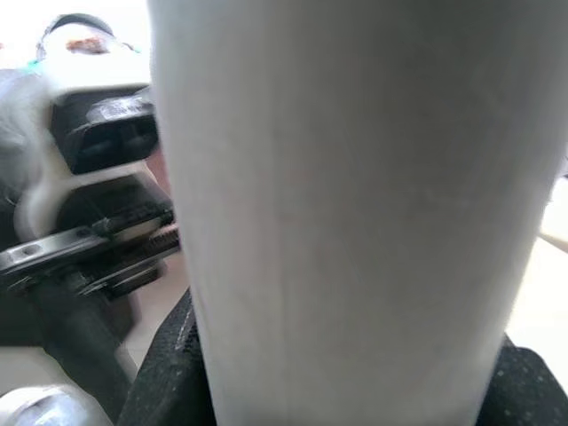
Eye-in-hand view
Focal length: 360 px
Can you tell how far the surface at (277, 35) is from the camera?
4.2 cm.
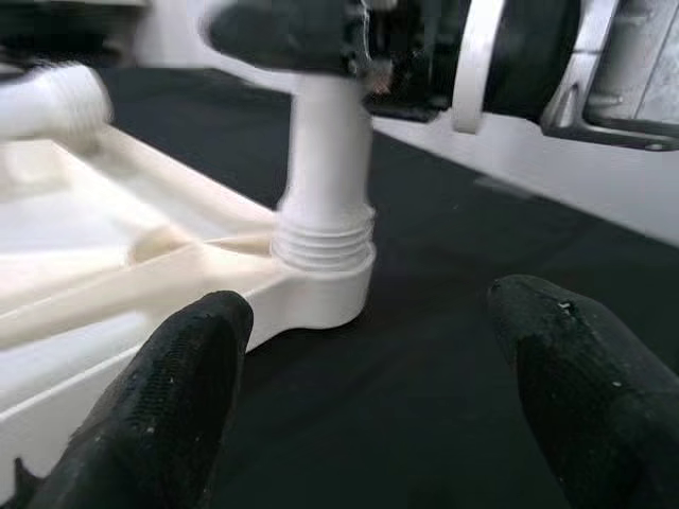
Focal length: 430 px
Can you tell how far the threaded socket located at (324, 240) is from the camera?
20.4 cm.
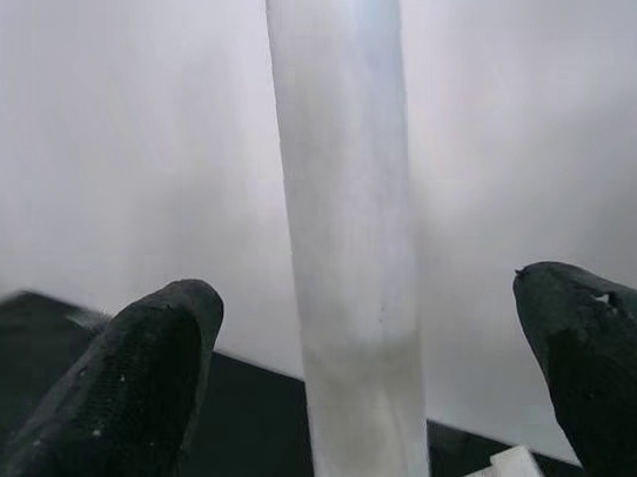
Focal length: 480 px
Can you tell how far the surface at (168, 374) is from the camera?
7.3 cm.
